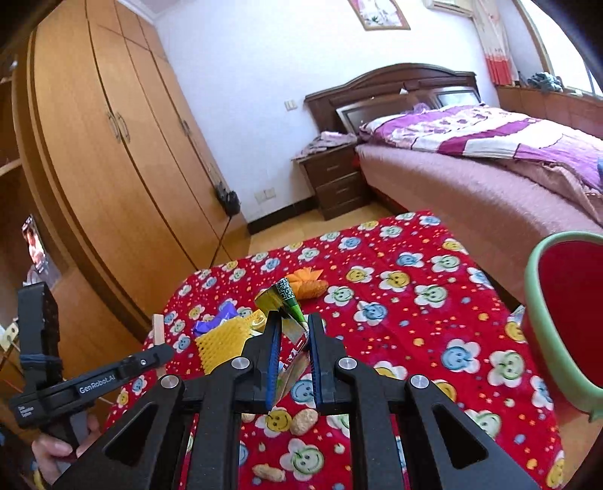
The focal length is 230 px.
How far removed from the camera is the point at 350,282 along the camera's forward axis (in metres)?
0.306

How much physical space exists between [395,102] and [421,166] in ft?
3.898

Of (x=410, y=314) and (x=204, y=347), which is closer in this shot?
(x=410, y=314)

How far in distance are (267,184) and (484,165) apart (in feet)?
5.431

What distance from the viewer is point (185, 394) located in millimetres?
61

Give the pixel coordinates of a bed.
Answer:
(490, 177)

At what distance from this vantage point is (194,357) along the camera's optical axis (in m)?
0.294

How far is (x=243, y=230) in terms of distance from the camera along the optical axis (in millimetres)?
1864

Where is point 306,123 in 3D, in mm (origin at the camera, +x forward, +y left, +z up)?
(1715, -85, 1127)

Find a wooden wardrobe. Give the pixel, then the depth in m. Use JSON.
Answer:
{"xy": [113, 151], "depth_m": 0.554}

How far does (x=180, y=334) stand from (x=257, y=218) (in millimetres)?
1801

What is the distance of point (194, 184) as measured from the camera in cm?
119.7

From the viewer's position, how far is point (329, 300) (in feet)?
0.965

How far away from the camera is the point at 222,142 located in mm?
1713

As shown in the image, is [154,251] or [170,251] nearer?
[154,251]

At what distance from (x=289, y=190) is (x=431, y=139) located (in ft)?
4.174

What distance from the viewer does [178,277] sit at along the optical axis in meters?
0.771

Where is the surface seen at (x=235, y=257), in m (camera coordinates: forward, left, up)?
(1.455, 0.389, 0.002)

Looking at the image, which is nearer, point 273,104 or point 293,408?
point 293,408
